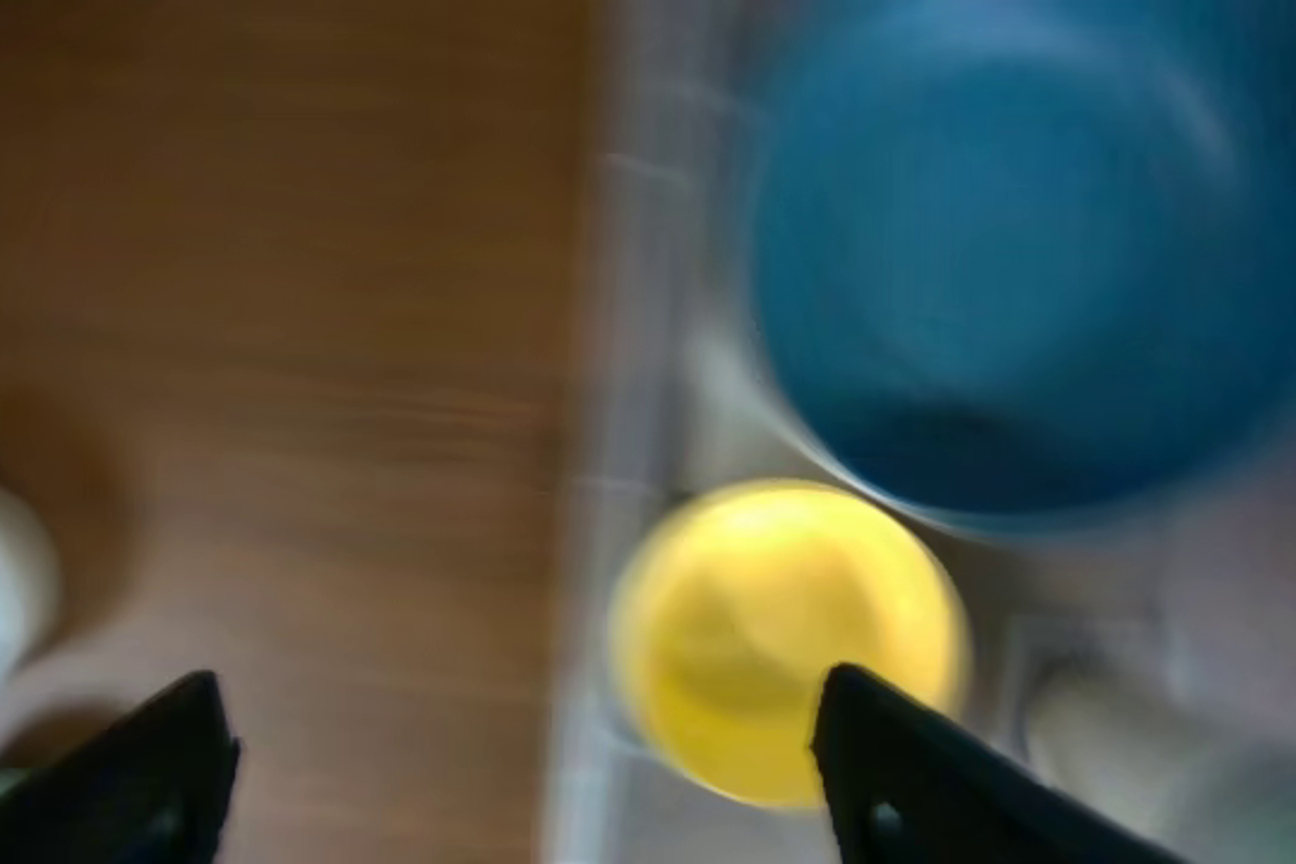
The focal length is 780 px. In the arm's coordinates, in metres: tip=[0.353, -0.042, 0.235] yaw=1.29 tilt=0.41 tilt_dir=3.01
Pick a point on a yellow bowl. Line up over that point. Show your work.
Yellow bowl: at (783, 586)
Spot straight below the gripper: (568, 482)
Offset right in the image: about 0.094 m
Offset up in the image: about -0.044 m
Image right, in the arm's axes = (cos(yaw), sin(yaw)) = (cos(1.29), sin(1.29)) = (0.277, 0.961)
Image up, in the arm's axes = (-sin(yaw), cos(yaw)) = (-0.961, 0.277)
Move = offset right * image right + offset up * image up = 0.094 * (0.277, 0.961) + (-0.044) * (-0.961, 0.277) = (0.068, 0.078) m
Goal = tip + move = (0.353, -0.042) + (0.068, 0.078) = (0.421, 0.036) m
Length of the move = sqrt(0.068^2 + 0.078^2) = 0.103 m
Lined up to begin with (within 0.02 m)? 0.103 >= 0.02, so no
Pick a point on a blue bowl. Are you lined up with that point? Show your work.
Blue bowl: at (1023, 207)
Spot straight below the gripper: (568, 482)
Offset right in the image: about 0.174 m
Offset up in the image: about 0.111 m
Image right, in the arm's axes = (cos(yaw), sin(yaw)) = (cos(1.29), sin(1.29)) = (0.277, 0.961)
Image up, in the arm's axes = (-sin(yaw), cos(yaw)) = (-0.961, 0.277)
Move = offset right * image right + offset up * image up = 0.174 * (0.277, 0.961) + 0.111 * (-0.961, 0.277) = (-0.058, 0.198) m
Goal = tip + move = (0.353, -0.042) + (-0.058, 0.198) = (0.295, 0.156) m
Length of the move = sqrt((-0.058)^2 + 0.198^2) = 0.206 m
Lined up (within 0.02 m)? 0.206 >= 0.02, so no
